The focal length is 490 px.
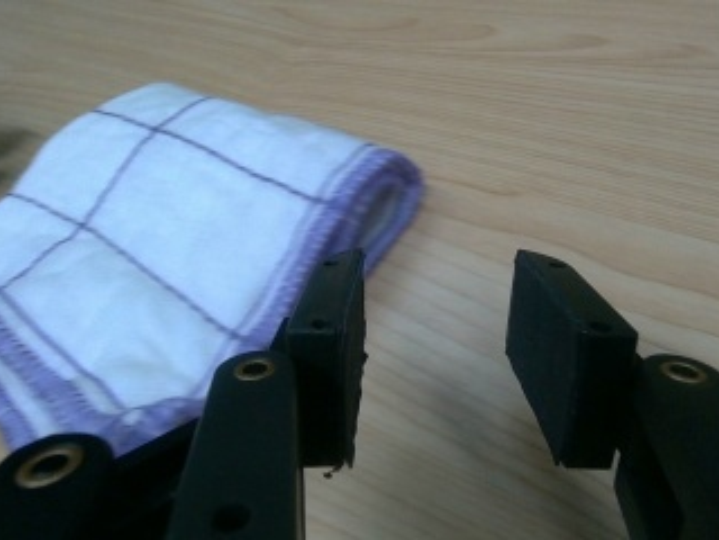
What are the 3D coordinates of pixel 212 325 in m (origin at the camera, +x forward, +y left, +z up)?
(0.137, 0.040, -0.015)

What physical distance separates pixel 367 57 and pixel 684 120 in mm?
140

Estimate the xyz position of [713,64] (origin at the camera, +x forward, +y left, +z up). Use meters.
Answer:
(0.175, -0.134, 0.078)

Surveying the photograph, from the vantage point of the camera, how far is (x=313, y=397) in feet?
0.243

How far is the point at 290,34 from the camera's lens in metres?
0.266

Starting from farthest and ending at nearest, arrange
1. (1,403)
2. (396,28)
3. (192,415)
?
(396,28)
(1,403)
(192,415)

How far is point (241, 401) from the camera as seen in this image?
0.064 m

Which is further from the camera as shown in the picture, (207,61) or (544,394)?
(207,61)

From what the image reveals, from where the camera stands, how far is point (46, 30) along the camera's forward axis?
1.168 feet

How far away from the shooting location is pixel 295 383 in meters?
0.068

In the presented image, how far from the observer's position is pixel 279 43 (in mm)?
263

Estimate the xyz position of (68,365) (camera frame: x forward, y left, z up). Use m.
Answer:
(0.140, 0.080, -0.026)

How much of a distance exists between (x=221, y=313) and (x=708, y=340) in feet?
0.421

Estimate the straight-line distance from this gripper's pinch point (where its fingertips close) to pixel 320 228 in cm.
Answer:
4.1

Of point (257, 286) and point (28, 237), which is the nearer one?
point (257, 286)

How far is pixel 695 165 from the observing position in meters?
0.150

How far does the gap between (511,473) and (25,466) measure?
0.314 feet

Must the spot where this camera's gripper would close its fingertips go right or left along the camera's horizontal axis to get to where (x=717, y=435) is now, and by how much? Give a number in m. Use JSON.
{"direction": "right", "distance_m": 0.026}

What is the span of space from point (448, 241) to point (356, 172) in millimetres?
38

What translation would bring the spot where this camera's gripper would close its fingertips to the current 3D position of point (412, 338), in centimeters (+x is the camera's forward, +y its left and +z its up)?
(2.9, 0.1, -1.3)

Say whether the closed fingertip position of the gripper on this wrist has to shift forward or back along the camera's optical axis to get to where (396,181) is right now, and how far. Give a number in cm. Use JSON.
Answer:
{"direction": "forward", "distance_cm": 4.0}

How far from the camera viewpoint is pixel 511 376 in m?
0.126

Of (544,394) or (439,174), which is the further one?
(439,174)

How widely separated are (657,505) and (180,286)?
5.01 inches

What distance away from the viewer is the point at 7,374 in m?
0.146

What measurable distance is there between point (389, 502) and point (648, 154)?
0.449 ft

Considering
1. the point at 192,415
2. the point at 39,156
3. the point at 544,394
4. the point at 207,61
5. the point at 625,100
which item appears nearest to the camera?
the point at 544,394
